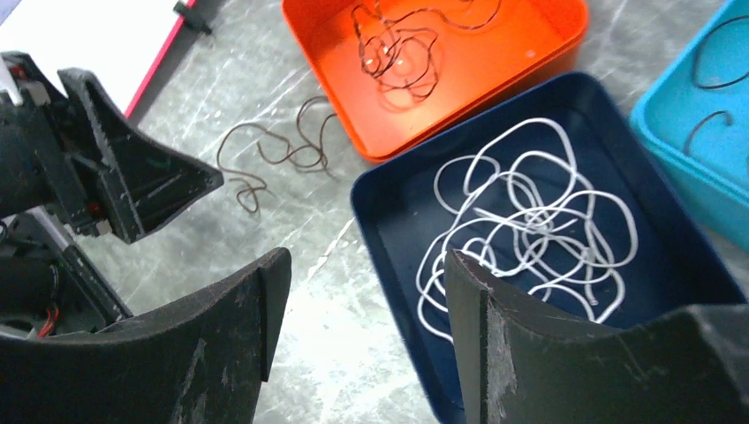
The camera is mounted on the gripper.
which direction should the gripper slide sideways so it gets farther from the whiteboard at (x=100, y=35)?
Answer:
Right.
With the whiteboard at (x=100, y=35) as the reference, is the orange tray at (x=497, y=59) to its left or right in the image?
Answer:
Right.
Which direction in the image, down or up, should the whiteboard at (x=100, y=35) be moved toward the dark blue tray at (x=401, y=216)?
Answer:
Down.
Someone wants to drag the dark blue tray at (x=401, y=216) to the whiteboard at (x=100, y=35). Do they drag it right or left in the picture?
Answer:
Left.
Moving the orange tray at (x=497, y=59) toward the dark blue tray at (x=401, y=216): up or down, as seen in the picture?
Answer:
Down.
